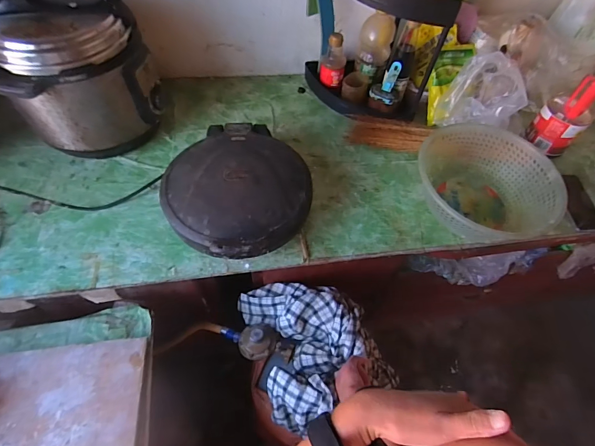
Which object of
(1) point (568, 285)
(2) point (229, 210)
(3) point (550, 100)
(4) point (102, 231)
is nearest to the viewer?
(2) point (229, 210)

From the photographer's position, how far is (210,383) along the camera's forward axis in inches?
52.25

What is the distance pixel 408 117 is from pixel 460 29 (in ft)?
0.896

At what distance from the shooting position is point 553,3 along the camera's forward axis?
93.7 centimetres

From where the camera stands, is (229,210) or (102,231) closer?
(229,210)

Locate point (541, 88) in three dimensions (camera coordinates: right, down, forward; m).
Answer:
(0.632, -0.348, 0.872)

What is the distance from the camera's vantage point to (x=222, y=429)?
4.247 ft

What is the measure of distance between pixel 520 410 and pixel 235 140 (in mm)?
1470

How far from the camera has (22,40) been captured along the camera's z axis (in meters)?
0.635

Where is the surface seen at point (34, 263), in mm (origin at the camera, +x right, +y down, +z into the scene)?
(-472, 72, 686)

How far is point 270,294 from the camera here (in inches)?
33.77

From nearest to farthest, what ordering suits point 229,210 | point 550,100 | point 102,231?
point 229,210
point 102,231
point 550,100

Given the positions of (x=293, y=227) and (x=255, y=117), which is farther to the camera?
(x=255, y=117)

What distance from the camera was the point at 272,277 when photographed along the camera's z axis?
0.874 m

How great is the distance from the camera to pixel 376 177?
825 millimetres

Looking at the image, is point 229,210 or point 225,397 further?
point 225,397

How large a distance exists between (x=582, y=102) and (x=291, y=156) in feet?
2.203

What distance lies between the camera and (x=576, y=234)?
0.739m

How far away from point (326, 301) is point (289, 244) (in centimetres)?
16.1

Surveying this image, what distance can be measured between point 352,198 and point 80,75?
22.12 inches

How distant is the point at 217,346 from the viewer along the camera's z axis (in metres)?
1.352

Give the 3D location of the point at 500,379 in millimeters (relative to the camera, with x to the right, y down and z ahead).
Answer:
(749, 576, 1252)

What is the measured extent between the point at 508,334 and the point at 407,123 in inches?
48.32
